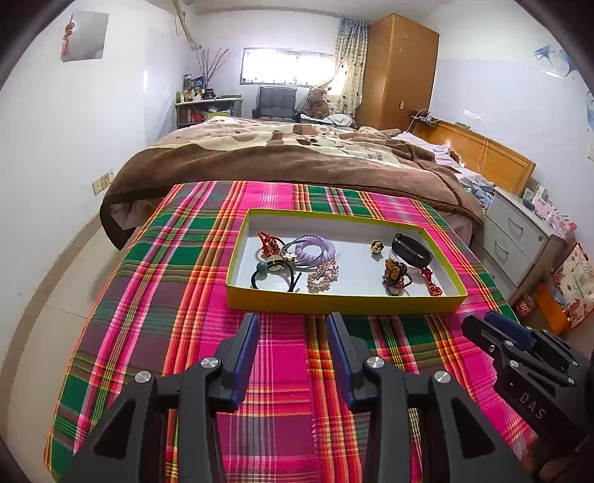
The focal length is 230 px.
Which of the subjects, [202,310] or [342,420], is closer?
[342,420]

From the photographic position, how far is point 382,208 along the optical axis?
436 mm

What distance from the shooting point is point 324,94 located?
2.211m

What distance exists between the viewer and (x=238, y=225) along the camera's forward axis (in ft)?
1.098

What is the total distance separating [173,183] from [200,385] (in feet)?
2.498

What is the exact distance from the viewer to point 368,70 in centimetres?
192.3

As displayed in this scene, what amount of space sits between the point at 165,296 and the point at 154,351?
66 mm

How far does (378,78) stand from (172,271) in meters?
2.647

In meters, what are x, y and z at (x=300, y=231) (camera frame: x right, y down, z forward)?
(0.009, -0.041, 0.325)

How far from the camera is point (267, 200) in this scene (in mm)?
407

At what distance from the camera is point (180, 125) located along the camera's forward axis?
2.084 meters

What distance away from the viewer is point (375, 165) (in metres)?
0.909

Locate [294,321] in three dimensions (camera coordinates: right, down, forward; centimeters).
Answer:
(0.0, 6.0, 21.5)

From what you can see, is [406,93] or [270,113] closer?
[406,93]

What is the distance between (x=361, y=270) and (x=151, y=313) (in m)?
0.250

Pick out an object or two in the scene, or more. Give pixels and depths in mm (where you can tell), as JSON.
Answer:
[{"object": "purple coil hair tie", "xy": [316, 247]}, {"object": "red ornament", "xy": [267, 240], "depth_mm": 278}, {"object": "black hair tie", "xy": [273, 278]}, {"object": "dark bead bracelet", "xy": [395, 278]}, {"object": "shallow yellow-rimmed tray", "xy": [345, 302], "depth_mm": 208}, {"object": "brown blanket", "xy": [282, 160], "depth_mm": 786}]

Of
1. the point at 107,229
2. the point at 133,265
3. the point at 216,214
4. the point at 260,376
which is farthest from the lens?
the point at 107,229

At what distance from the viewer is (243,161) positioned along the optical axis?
29.14 inches
